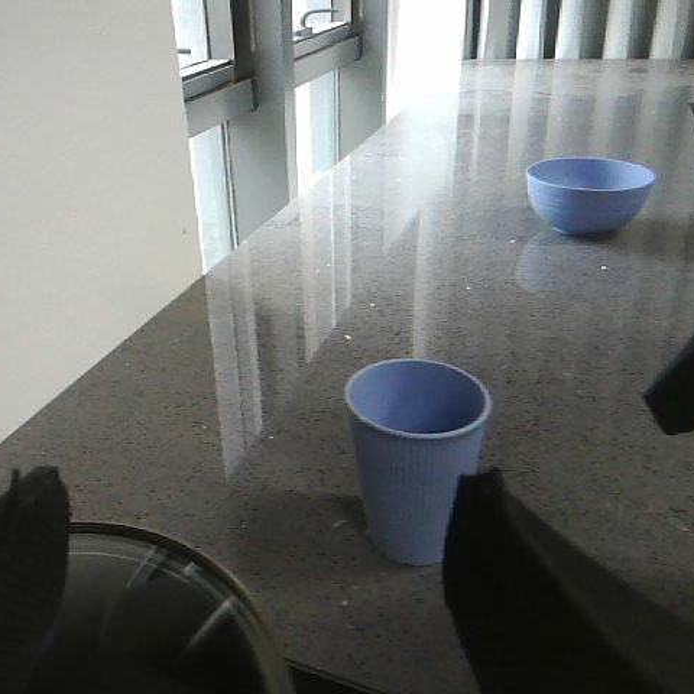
- If x were measured leftward from the right edge, which of the pale blue container near (581,194) and the image centre would have the higher x, the object or the centre?
= the centre
- Which half of a mirrored copy of this photo contains the pale blue container near (581,194), left or right?
= left
